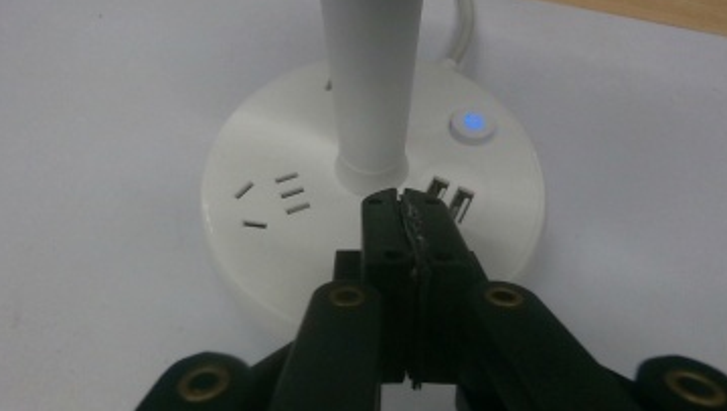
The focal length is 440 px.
**Question:** What depth does the camera see the point at column 29, row 138 at?
**Answer:** 19.2 centimeters

**Question:** Who's closer to the camera, the point at column 410, row 51 or the point at column 296, row 63?
**Answer:** The point at column 410, row 51

**Question:** Pick the farther one: the point at column 369, row 397 or the point at column 487, row 37.
**Answer:** The point at column 487, row 37

**Question:** Give the depth of the point at column 43, row 63 relative to the camera.
**Answer:** 21.7 centimeters

**Question:** How far does the camera sit from the point at column 239, row 276?
**Answer:** 12.9 centimeters

